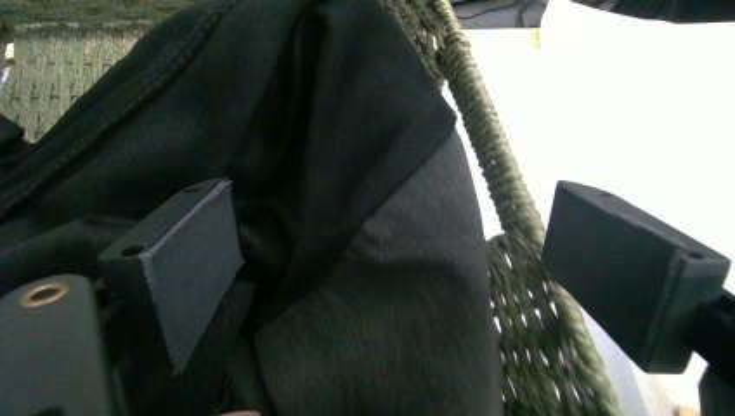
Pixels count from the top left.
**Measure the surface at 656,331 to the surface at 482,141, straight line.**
~9.5 cm

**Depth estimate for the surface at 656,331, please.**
~6.9 cm

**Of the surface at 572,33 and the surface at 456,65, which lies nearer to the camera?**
the surface at 456,65

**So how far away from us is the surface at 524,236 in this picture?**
~13.3 cm

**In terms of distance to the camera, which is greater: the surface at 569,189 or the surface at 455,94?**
the surface at 455,94

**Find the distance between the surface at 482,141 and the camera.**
~15.0 cm

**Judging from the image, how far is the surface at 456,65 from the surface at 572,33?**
~26.4 cm

